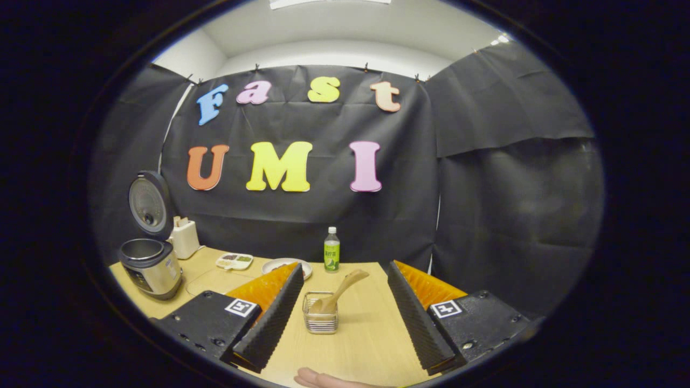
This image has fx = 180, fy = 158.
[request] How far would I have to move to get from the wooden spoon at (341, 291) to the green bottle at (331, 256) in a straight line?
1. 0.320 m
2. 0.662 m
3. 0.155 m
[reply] 1
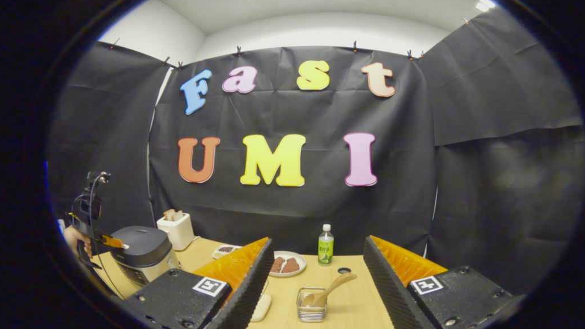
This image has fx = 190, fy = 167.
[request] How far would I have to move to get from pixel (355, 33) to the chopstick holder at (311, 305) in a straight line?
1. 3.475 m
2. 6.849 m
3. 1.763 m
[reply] 3
